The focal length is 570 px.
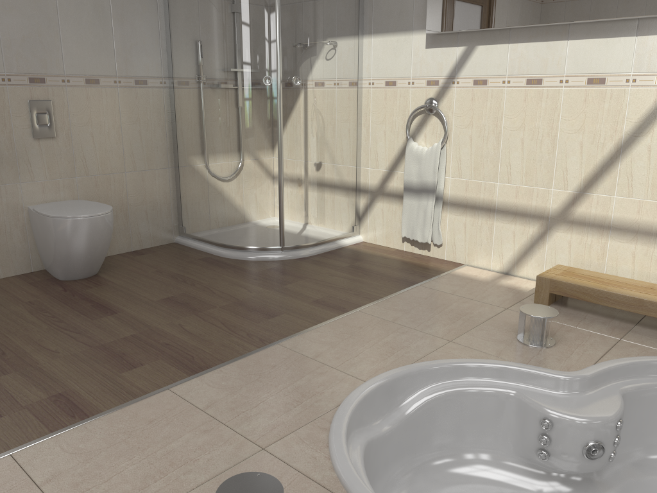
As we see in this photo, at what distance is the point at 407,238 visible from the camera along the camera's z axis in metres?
3.62

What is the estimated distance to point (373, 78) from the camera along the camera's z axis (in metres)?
3.58

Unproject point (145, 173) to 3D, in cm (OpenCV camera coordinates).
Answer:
(-115, -46, 360)

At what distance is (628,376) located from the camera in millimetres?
2111

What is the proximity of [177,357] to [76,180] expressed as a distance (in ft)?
5.34

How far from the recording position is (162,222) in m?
3.75

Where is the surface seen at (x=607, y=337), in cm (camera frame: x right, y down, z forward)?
(116, 38, 236)

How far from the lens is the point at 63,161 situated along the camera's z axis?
3211mm

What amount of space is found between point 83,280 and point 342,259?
146 centimetres

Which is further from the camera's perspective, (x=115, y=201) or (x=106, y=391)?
(x=115, y=201)

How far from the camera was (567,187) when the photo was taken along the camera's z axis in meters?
2.88

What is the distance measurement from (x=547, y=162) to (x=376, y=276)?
1.07 metres

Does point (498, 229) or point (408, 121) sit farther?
point (408, 121)

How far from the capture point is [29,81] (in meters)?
3.01

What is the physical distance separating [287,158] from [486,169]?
113cm

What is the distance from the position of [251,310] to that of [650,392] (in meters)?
1.65

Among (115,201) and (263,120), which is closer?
(263,120)

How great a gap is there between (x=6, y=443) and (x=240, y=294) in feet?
4.41

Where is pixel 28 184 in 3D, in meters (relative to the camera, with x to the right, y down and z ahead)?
(-1.63, -0.34, 3.10)

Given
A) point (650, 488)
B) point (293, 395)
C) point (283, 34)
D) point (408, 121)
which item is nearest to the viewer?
point (293, 395)

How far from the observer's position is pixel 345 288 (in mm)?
2946

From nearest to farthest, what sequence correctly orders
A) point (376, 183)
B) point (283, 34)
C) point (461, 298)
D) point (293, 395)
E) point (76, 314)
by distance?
point (293, 395) → point (76, 314) → point (461, 298) → point (283, 34) → point (376, 183)

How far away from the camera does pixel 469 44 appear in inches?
122
